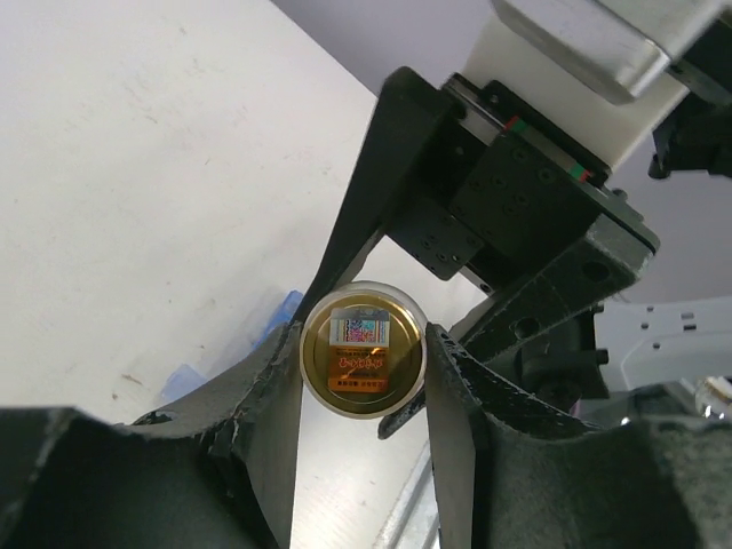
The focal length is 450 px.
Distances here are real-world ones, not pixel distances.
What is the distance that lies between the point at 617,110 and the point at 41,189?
41.9 cm

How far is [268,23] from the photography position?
595mm

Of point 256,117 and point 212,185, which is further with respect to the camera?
point 256,117

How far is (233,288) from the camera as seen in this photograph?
406 millimetres

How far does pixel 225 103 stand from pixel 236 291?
231 mm

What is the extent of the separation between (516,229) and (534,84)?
0.164 ft

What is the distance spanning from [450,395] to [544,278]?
0.077 metres

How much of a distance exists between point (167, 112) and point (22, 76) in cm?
12.2

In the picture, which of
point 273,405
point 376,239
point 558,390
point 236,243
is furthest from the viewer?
point 236,243

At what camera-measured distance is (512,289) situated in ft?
0.520

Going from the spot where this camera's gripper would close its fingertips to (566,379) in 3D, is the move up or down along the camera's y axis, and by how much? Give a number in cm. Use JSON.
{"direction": "down", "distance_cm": 6.6}

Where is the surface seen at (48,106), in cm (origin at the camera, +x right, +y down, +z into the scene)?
(-28.9, -15.6, 40.3)

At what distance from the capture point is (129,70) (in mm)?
460

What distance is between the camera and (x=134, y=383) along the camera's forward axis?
0.336 meters

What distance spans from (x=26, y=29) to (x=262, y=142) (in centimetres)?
23.9

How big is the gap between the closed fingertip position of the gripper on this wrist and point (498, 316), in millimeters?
49

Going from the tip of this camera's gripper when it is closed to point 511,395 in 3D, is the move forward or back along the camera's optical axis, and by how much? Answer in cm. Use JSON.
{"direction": "back", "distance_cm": 6.6}

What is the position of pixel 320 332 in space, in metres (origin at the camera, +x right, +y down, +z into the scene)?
(-0.014, 0.016, 0.138)

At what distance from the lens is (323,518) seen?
94mm

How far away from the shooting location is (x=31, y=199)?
0.361 m

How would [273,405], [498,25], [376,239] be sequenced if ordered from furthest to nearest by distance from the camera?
[376,239] > [498,25] > [273,405]

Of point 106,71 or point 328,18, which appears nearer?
point 106,71

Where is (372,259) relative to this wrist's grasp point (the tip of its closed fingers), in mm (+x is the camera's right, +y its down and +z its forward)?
(6, -40, 346)

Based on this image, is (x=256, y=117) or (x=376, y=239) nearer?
(x=376, y=239)

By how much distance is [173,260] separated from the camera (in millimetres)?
393

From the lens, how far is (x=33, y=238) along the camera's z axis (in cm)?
34.9

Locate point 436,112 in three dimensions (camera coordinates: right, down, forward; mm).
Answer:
(22, -52, 139)
